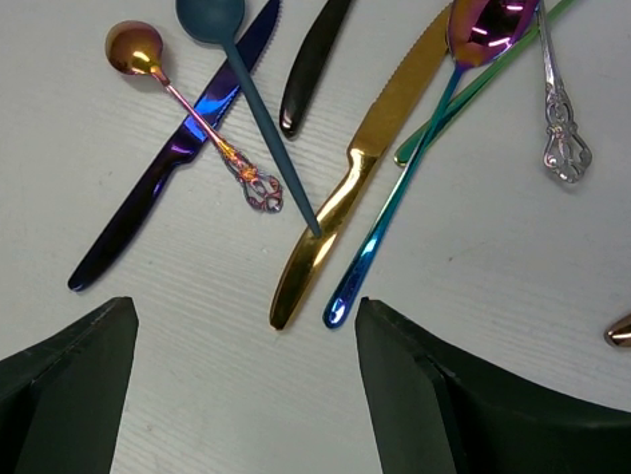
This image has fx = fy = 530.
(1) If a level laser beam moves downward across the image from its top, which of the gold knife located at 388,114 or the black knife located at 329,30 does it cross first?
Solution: the black knife
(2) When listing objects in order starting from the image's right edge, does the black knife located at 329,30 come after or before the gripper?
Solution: before
